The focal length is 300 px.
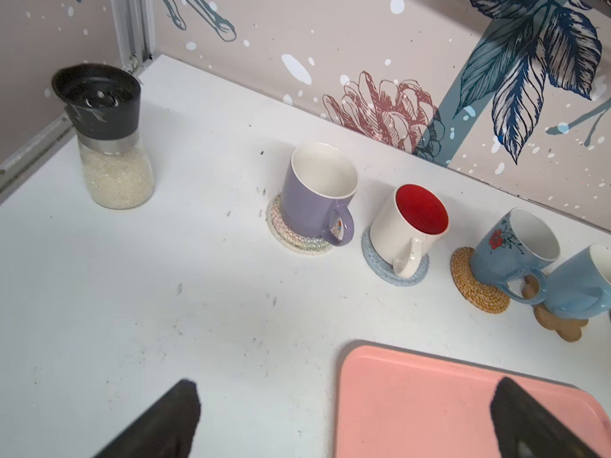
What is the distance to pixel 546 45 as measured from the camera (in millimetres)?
457

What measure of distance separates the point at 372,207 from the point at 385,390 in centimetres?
25.3

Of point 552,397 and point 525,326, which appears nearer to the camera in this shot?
point 552,397

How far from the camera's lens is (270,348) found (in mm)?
326

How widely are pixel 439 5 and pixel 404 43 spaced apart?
7.2cm

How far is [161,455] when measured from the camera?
3.35 inches

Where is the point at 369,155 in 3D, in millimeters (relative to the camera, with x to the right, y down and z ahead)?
(122, -129, 556)

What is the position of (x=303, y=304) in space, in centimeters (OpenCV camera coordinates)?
(-0.1, 8.2, 36.2)

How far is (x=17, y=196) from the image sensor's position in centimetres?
34.9

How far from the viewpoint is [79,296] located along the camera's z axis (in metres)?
0.31

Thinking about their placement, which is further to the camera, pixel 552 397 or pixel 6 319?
pixel 552 397

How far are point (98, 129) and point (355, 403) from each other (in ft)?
1.12

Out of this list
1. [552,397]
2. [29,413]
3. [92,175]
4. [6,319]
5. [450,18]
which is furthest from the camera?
[450,18]

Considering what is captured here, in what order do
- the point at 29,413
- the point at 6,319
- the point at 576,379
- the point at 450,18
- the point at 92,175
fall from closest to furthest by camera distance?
the point at 29,413 → the point at 6,319 → the point at 92,175 → the point at 576,379 → the point at 450,18

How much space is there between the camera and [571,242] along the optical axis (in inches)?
23.12

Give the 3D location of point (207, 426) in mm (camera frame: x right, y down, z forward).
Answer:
(-82, 158, 278)

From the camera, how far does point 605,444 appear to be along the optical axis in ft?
1.17

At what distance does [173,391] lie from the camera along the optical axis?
0.09 meters

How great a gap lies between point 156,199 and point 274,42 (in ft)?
1.10

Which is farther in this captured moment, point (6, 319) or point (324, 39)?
point (324, 39)

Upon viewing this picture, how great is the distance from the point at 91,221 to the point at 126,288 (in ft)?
0.28

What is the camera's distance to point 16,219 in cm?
33.5

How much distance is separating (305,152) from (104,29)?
38.7 cm
